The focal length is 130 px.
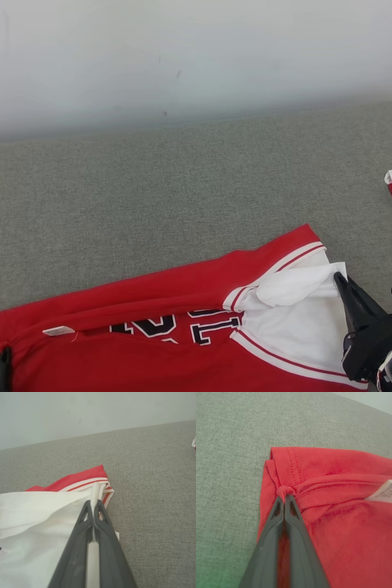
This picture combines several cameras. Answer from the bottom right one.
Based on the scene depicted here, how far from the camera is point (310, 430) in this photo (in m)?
0.165

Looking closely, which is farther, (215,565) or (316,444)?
(316,444)

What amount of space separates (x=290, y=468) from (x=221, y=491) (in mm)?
60

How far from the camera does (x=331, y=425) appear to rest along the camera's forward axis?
191mm

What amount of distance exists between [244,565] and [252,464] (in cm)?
7.9

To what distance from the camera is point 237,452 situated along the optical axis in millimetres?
115

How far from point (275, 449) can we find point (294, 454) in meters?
0.018

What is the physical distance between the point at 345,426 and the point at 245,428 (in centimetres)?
14.8

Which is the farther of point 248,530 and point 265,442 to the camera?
point 265,442

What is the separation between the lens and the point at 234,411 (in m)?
0.142

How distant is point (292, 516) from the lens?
0.275ft

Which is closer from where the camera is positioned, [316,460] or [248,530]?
[248,530]

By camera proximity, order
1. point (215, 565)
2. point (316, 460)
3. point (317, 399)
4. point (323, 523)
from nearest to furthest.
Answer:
point (215, 565), point (323, 523), point (316, 460), point (317, 399)

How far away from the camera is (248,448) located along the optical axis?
12.0 centimetres

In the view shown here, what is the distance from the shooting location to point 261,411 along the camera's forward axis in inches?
6.13

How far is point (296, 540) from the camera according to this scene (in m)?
0.068

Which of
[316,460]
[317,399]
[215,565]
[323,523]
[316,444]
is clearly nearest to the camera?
[215,565]

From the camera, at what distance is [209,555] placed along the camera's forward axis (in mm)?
74

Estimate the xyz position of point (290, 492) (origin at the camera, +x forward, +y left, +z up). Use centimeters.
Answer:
(10.7, 0.3, -0.2)

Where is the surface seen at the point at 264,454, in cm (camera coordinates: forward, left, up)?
(12.3, 2.7, 3.3)

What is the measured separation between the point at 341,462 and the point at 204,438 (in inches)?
5.15

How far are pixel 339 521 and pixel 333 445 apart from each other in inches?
3.82

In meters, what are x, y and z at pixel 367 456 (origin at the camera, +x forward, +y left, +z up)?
(0.146, -0.078, 0.035)
